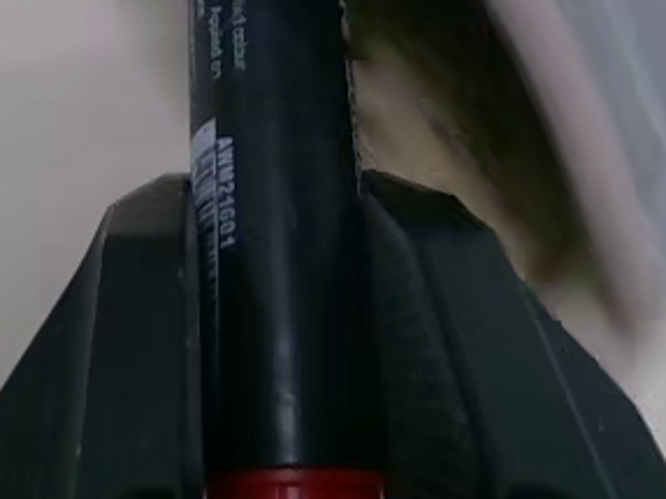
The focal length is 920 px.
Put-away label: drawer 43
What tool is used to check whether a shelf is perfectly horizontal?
A spirit level

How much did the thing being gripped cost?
Can't tell from the photo

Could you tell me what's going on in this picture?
A dark cylindrical object with printed text and a red end is held between two black gripper fingers, with a blurry background behind it.

What distance separates the spot at x=210, y=486 from the camera?
Roughly 8.2 cm

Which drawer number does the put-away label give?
The label says drawer 43.

Which of the spot at x=61, y=460 and the spot at x=270, y=384 is at the front, depth-wise?
The spot at x=61, y=460

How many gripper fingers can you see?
Two

